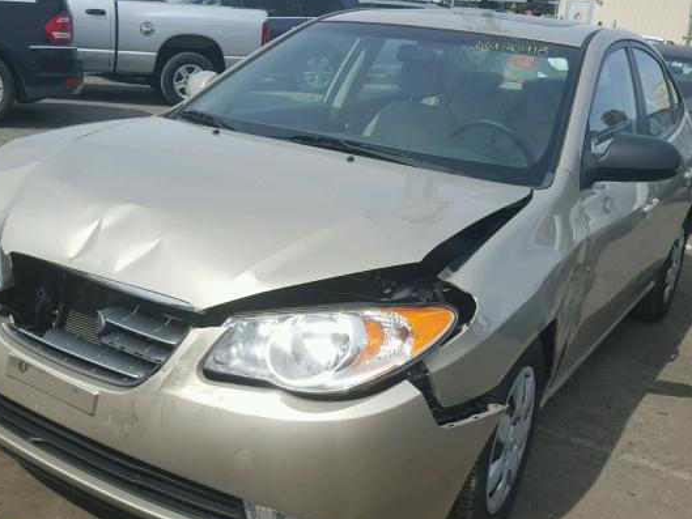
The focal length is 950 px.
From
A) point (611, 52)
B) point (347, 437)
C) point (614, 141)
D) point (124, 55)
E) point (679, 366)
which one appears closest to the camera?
point (347, 437)

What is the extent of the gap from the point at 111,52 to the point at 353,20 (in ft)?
30.1

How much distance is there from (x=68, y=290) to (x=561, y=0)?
37359 mm

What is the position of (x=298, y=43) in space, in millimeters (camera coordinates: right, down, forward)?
(-222, -1016, 4480)

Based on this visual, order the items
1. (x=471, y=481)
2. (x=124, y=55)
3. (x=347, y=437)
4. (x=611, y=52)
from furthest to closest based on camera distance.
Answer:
(x=124, y=55)
(x=611, y=52)
(x=471, y=481)
(x=347, y=437)

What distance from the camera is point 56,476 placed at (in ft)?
8.69

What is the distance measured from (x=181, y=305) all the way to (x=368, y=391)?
21.1 inches

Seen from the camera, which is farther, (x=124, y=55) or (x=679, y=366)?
(x=124, y=55)

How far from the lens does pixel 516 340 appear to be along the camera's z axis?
290cm

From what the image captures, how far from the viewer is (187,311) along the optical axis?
8.18 feet

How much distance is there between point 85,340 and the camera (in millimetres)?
2673

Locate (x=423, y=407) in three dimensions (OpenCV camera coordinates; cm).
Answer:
(20, 38, 249)

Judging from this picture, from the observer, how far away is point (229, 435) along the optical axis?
2.37 meters

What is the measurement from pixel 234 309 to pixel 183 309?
133 millimetres

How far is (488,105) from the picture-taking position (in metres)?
3.84

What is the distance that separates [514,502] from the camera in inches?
131

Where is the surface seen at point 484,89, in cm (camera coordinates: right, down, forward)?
(57, -70, 392)

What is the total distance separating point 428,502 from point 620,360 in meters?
2.79

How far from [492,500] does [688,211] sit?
329cm

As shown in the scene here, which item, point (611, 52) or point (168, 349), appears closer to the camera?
point (168, 349)

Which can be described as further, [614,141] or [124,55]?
[124,55]

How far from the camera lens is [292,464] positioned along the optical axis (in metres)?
2.37

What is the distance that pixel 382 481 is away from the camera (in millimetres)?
2451
